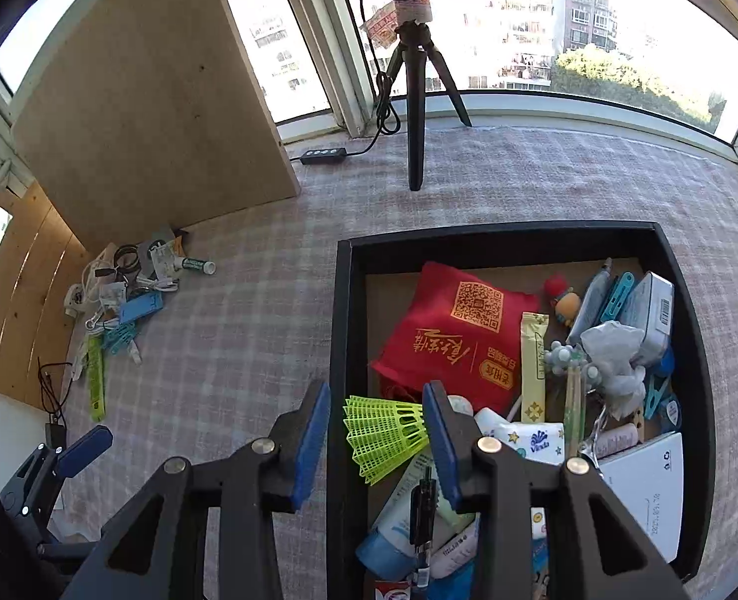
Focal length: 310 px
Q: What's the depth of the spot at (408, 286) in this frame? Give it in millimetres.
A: 274 millimetres
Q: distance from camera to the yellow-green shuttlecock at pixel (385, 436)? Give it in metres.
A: 0.167 metres
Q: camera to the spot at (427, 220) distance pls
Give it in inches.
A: 12.0 inches
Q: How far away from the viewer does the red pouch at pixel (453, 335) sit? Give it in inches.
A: 7.8 inches
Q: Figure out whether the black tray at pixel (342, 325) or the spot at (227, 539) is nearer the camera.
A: the spot at (227, 539)
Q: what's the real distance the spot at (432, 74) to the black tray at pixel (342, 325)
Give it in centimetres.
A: 38.5 centimetres
